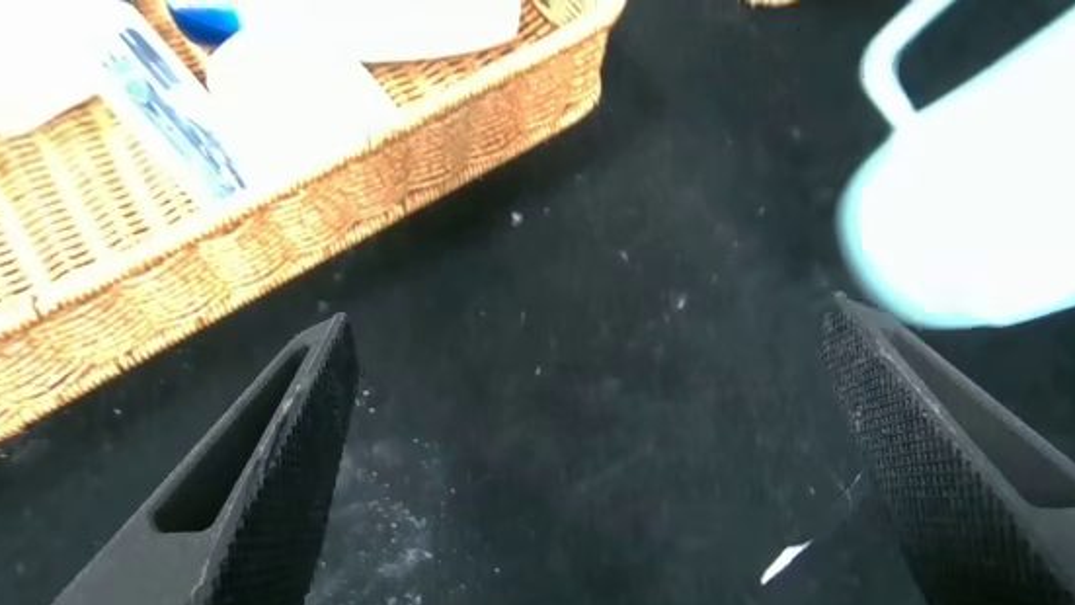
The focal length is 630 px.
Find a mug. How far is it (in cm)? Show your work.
Location: (1007, 217)
Endpoints: (1006, 55), (1006, 324)
Size in the image = 324 - 55 = 269 px
Real size ≈ 7.8 cm
Depth = focal length · real size / size in the image = 630 · 7.8 / 269 = 18.3 cm
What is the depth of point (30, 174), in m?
0.296
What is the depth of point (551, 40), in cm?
26.6
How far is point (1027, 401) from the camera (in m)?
0.304
